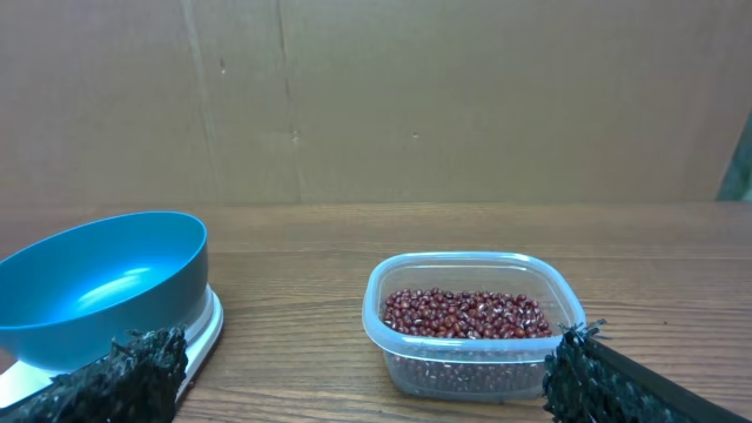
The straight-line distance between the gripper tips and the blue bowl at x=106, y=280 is 383 millimeters.
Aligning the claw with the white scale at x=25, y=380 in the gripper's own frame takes 279 millimeters to the left and 178 millimeters down.
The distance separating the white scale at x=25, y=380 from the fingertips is 361 millimeters.
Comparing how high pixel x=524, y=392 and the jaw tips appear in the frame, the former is lower.
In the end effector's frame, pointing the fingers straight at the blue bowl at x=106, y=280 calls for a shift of 264 millimeters to the left and 146 millimeters down.
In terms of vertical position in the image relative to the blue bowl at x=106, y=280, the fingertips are further down.
